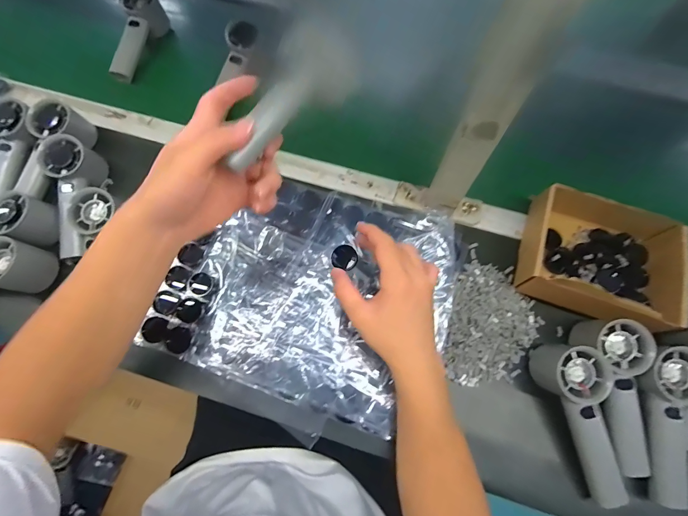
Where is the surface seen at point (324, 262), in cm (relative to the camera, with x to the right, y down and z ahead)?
(-2.5, 0.5, 42.6)

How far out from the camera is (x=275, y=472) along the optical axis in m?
0.465

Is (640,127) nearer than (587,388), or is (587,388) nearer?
(587,388)

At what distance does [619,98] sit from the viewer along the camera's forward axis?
793 mm

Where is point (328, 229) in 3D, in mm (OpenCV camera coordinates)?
(-20, -38, 440)

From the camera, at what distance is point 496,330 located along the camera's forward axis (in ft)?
1.288

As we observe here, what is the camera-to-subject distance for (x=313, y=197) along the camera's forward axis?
1.523ft

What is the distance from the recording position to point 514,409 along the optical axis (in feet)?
1.279

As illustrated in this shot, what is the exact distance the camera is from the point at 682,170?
0.694m

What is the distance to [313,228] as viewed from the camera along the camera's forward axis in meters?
0.440

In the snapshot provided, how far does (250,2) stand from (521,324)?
74.8 centimetres

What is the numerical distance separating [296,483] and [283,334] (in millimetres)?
221

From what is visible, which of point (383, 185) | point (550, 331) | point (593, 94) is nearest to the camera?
point (550, 331)

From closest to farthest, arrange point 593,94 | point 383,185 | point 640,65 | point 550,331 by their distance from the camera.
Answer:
point 550,331 → point 383,185 → point 640,65 → point 593,94

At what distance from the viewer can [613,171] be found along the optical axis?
2.644 feet

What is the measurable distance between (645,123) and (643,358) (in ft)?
2.217

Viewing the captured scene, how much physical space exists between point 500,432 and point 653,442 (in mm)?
150

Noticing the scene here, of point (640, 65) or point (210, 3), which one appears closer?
point (210, 3)

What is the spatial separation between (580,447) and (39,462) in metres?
0.497

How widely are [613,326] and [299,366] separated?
0.349 metres

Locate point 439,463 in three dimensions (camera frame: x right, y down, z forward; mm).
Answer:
(94, 202, 332)

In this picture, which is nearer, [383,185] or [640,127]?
[383,185]

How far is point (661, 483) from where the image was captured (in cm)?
34.6
